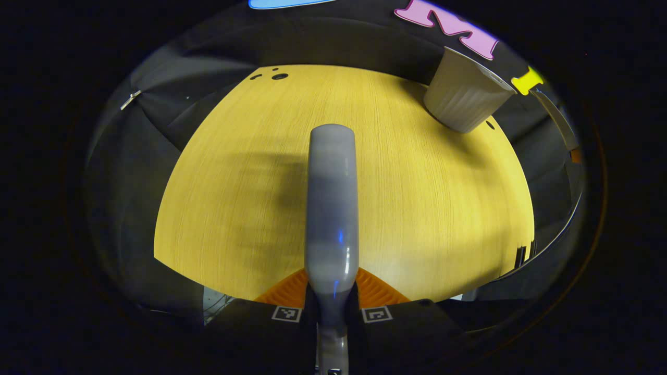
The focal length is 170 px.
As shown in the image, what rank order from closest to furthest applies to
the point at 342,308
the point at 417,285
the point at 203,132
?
the point at 342,308 < the point at 417,285 < the point at 203,132

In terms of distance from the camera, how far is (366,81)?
353mm

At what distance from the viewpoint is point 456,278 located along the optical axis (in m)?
0.193

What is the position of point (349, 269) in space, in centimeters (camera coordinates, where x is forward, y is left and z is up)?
(9.9, -1.1, -5.9)

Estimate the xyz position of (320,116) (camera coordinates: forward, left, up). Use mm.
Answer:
(288, 24, 159)

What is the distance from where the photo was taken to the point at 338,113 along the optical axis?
11.60 inches

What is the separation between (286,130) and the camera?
27.1 cm

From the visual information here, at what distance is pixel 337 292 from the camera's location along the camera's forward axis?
9.2 centimetres

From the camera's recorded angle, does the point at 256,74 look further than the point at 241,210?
Yes

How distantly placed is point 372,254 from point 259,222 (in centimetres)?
16.5

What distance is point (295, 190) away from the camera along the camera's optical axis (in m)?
0.234

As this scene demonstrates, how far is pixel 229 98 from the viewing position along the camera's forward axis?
0.309 m

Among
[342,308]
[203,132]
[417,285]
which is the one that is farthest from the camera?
[203,132]

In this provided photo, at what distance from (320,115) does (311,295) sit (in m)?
0.315

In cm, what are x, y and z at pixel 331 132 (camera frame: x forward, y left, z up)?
(12.9, 0.1, 5.5)

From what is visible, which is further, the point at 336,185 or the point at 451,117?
the point at 451,117

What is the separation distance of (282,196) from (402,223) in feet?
0.586

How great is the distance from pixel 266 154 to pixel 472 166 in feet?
1.419

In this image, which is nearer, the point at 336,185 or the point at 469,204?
the point at 336,185

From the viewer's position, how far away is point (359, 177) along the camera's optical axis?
0.813 feet

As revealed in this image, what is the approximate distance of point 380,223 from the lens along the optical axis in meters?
0.224

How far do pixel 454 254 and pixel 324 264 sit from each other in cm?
25.2

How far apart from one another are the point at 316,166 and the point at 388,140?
0.211 m
